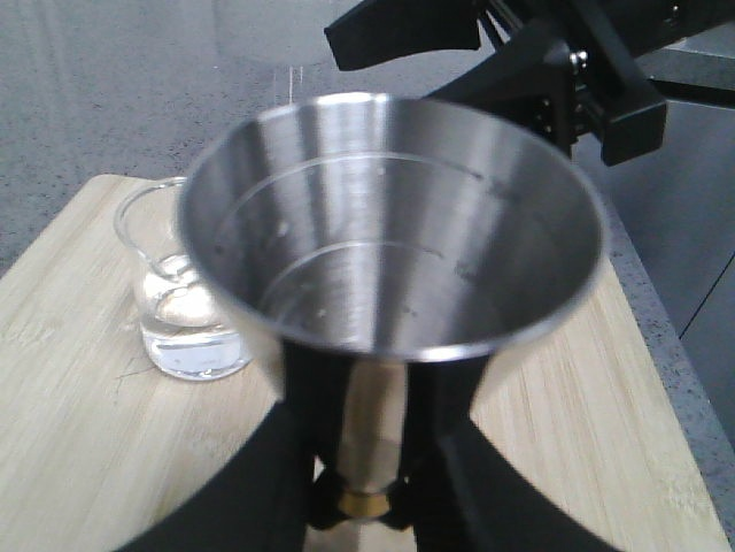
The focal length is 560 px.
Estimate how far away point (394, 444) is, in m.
0.079
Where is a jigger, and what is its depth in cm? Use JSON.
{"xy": [388, 244], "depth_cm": 11.6}
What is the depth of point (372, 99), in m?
0.100
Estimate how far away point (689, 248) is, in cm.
85.4
